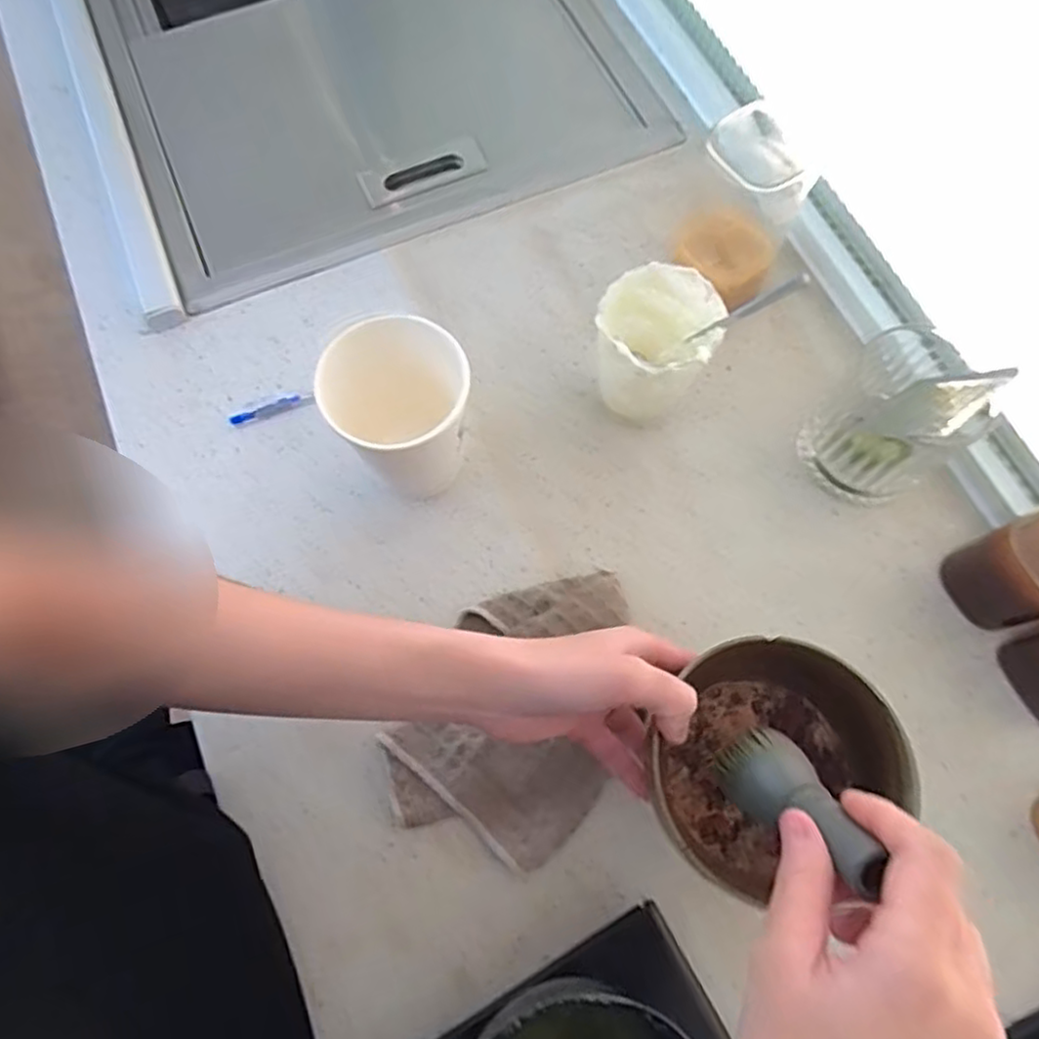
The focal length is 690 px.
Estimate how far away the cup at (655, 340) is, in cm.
47.1
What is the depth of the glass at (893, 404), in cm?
45.5
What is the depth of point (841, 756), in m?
0.324
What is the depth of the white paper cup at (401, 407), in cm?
44.5
